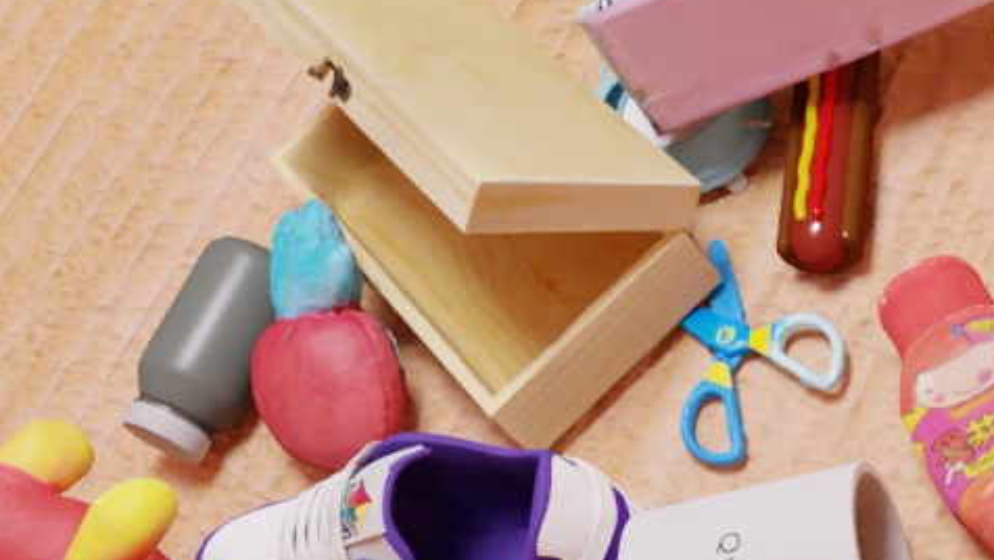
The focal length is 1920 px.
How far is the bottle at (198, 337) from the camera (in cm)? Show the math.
Edges: (237, 236), (178, 461)
Actual size: about 11.8 cm
Size in pixels = sqrt((237 - 178)^2 + (461 - 236)^2) = 233 px
Distance from the camera = focal length * actual size / size in pixels = 1920 * 11.8 / 233 = 97.2 cm
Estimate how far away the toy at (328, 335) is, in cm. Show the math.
Edges: (279, 218), (384, 439)
Actual size: about 11.8 cm
Size in pixels = sqrt((384 - 279)^2 + (439 - 218)^2) = 245 px
Distance from the camera = focal length * actual size / size in pixels = 1920 * 11.8 / 245 = 92.5 cm
